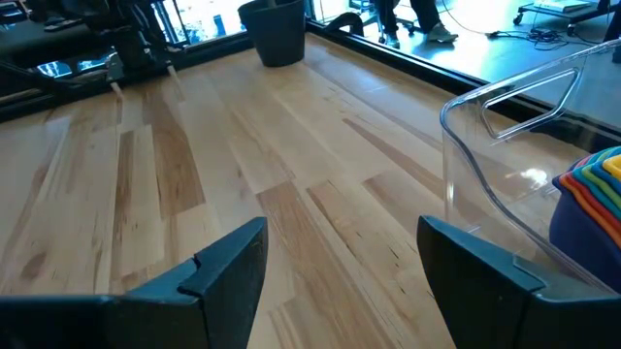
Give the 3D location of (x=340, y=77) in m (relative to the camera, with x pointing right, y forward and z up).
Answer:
(0.038, 0.488, 0.154)

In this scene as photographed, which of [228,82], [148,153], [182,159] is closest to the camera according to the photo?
[182,159]

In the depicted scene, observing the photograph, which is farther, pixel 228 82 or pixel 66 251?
pixel 228 82

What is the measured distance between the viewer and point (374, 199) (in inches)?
10.80

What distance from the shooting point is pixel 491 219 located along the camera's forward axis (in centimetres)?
23.4

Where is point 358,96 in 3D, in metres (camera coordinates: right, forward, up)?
(0.058, 0.429, 0.109)

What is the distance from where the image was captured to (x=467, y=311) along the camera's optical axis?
77mm

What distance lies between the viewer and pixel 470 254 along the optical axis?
7.6 cm

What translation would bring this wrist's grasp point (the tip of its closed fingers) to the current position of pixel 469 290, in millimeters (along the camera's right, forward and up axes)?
(27, -33, -9)

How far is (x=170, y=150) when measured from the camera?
394 mm

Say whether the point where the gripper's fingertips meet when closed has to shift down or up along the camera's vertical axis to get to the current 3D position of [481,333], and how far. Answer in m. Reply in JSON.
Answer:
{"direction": "down", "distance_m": 0.018}

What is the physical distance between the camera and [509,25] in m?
2.594

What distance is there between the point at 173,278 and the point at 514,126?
351 millimetres

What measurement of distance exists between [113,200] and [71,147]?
0.612 ft

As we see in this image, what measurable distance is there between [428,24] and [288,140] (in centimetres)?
289.1

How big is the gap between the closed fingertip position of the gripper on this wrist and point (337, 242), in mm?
139

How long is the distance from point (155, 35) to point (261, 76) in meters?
0.250

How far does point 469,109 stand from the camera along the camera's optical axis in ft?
0.564

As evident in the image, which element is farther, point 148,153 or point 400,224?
point 148,153

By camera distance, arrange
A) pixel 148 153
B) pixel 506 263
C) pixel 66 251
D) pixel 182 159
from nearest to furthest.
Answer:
pixel 506 263
pixel 66 251
pixel 182 159
pixel 148 153

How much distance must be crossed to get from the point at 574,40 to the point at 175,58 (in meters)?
2.731

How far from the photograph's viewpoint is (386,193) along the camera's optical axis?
0.277 m

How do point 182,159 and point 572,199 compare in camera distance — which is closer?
point 572,199

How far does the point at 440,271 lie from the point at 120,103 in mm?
617

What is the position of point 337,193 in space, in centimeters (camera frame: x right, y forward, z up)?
(1.9, 28.7, -1.6)

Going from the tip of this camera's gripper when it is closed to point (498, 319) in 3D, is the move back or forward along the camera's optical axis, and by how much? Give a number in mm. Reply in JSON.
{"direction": "back", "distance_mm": 42}

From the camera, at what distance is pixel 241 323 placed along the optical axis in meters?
0.078
